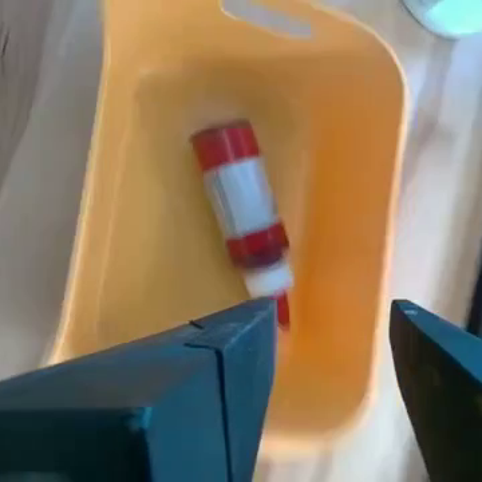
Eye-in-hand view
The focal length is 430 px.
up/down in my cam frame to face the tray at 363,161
up

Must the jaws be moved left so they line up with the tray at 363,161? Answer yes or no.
no

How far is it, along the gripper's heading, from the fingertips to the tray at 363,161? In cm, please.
14.3 cm

